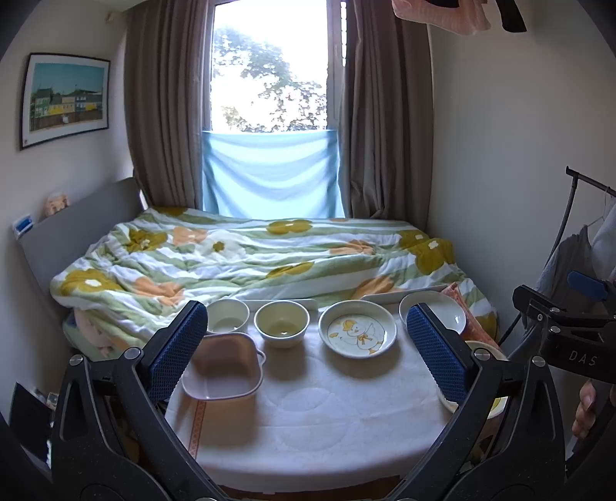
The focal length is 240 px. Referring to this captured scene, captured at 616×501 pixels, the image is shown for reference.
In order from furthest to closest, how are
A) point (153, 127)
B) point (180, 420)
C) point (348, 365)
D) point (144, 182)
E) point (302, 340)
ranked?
point (144, 182), point (153, 127), point (302, 340), point (348, 365), point (180, 420)

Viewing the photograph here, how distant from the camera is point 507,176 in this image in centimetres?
78.9

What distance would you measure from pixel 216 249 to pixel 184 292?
0.333 m

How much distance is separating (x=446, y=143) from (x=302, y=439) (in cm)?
161.4

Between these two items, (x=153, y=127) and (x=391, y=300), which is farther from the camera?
(x=153, y=127)

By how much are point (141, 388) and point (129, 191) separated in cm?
178.3

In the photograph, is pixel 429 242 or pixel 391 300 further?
pixel 429 242

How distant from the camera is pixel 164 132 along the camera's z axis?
1.308 metres

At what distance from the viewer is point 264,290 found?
88.3 cm

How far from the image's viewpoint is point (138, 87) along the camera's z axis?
108.7cm

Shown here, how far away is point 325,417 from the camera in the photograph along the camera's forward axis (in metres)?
0.319

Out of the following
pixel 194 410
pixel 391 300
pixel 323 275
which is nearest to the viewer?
pixel 194 410

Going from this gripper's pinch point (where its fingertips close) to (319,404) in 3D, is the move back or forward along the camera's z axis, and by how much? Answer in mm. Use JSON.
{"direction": "forward", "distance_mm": 215}

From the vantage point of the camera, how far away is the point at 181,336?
0.082 metres

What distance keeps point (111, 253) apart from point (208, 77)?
1.326 metres

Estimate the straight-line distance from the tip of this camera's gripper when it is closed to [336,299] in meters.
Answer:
0.797

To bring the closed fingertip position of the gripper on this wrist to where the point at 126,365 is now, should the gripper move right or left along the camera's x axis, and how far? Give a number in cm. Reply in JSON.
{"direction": "left", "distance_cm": 6.1}

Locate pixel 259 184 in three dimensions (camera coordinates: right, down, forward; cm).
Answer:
(-35.8, -38.3, 169.8)

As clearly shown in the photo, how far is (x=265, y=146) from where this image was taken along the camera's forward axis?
5.242 ft

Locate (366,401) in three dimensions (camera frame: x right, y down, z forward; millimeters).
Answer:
(105, 299, 345)

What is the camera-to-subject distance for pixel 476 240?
1.060 meters

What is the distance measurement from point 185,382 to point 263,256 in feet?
2.839

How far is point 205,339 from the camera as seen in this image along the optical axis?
0.406 meters

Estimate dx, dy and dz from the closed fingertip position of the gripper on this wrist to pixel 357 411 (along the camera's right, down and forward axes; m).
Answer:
(0.087, 0.272, 0.197)

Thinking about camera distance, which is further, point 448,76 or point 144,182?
point 144,182

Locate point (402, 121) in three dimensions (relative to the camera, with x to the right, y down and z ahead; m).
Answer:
(0.619, -0.753, 1.349)

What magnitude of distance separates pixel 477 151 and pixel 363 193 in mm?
843
